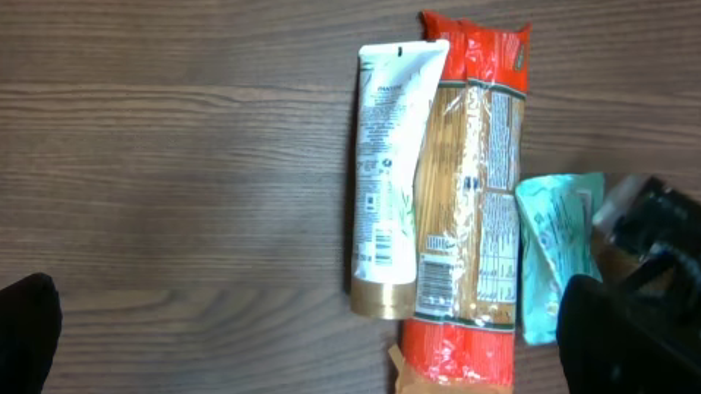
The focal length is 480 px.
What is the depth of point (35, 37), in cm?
38.3
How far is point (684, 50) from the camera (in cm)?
43.3
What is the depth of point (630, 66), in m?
0.426
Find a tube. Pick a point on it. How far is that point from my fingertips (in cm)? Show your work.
Where the fingertips would meet: at (297, 301), depth ≈ 9.5 cm
Tube: at (401, 66), depth ≈ 37.3 cm
Forward = object depth - fingertip depth = 37.3 - 9.5 = 27.8 cm
Right of the fingertips ≈ 7.9 cm
Down from the fingertips ≈ -8.6 cm
Distance = √(forward² + right² + down²) = √(27.8² + 7.9² + (-8.6)²) = 30.2 cm
